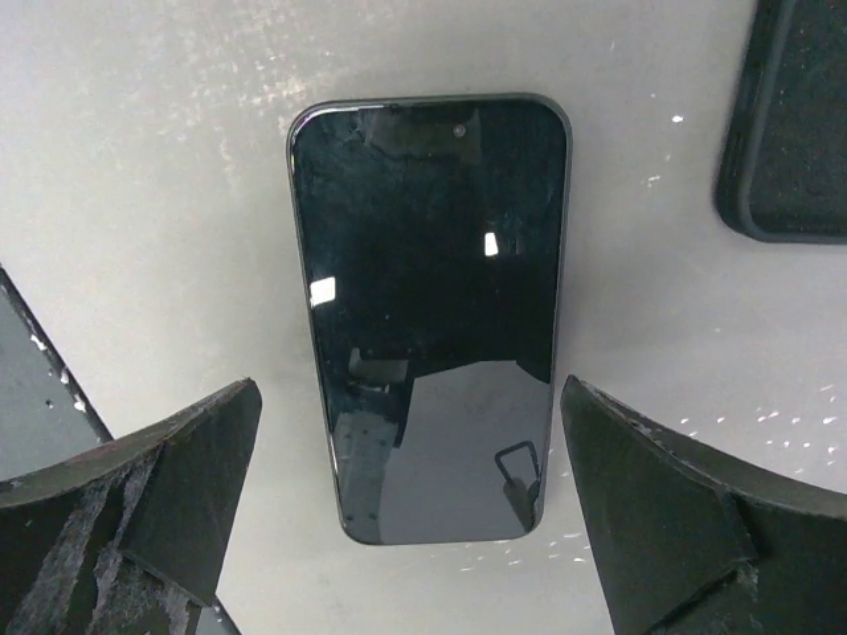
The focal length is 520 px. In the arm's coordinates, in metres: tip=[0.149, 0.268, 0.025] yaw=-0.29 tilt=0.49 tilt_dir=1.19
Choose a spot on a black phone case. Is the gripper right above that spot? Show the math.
Black phone case: pixel (796, 49)
Spot straight below the gripper: (409, 376)
Error right in the picture ~ 0.096 m
Error up in the picture ~ 0.091 m
Picture right, in the arm's axes = (cos(yaw), sin(yaw)) = (cos(-0.29), sin(-0.29)) = (0.958, -0.286)
Picture up, in the arm's axes = (-sin(yaw), cos(yaw)) = (0.286, 0.958)
Move = error right * picture right + error up * picture up = 0.096 * (0.958, -0.286) + 0.091 * (0.286, 0.958) = (0.118, 0.060) m
Target = tip + move = (0.149, 0.268) + (0.118, 0.060) = (0.267, 0.328) m
Length of the move = sqrt(0.118**2 + 0.060**2) = 0.132 m
Lined up (within 0.02 m)? 0.132 >= 0.02, so no
